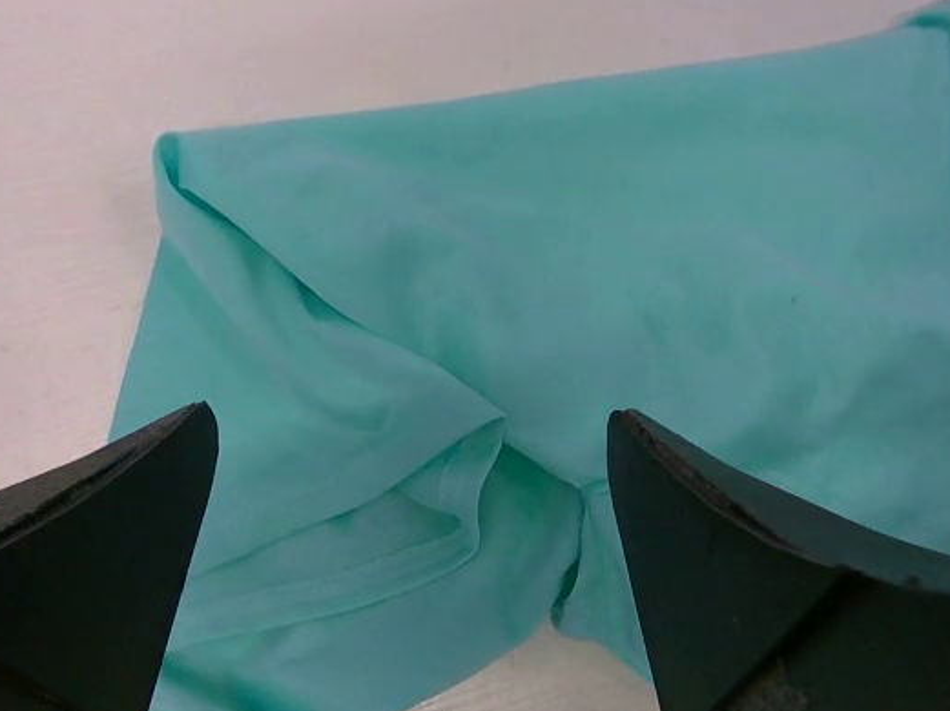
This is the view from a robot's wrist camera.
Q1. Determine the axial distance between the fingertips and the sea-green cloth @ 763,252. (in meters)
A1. Something like 0.159 m.

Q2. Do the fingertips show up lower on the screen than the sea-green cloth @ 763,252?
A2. Yes.

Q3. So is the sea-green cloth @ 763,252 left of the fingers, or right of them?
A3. That's right.

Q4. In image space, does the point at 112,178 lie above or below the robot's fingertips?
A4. In the image, the point at 112,178 is above the robot's fingertips.

